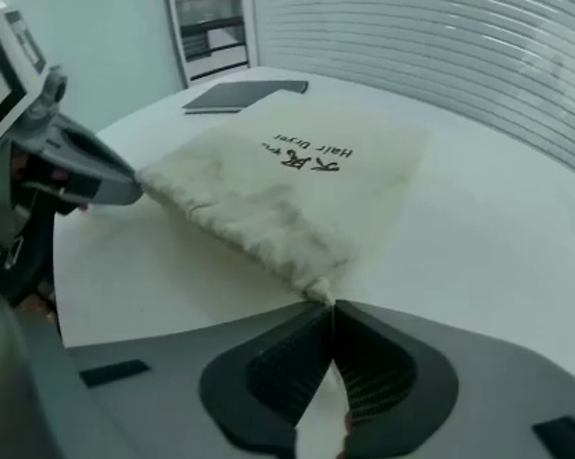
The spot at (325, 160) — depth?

19.4cm

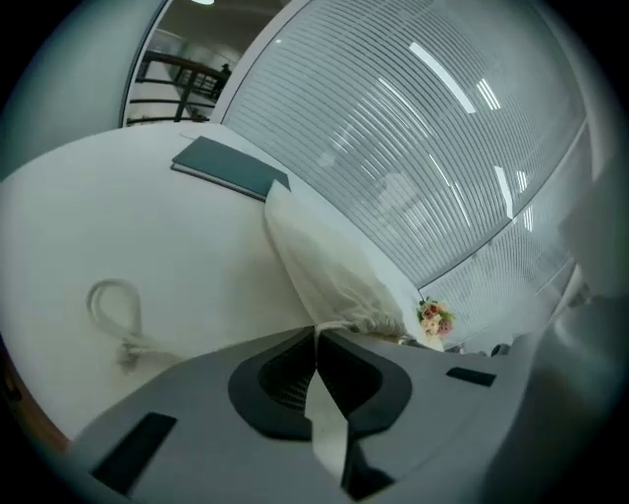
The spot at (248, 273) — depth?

14.4cm

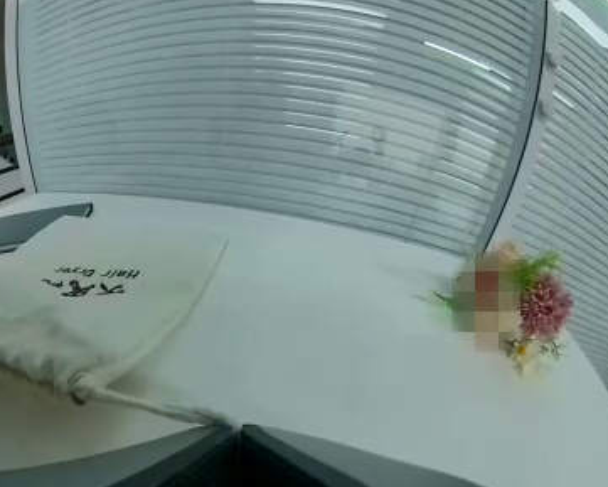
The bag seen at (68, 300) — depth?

14.3cm

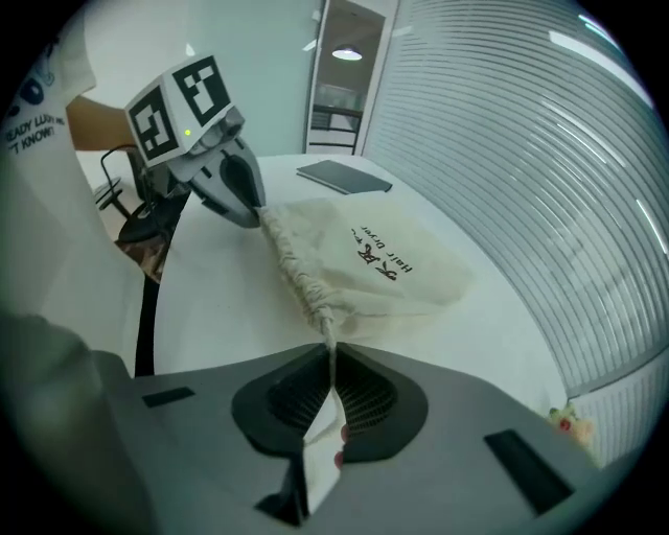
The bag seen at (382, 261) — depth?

20.8cm

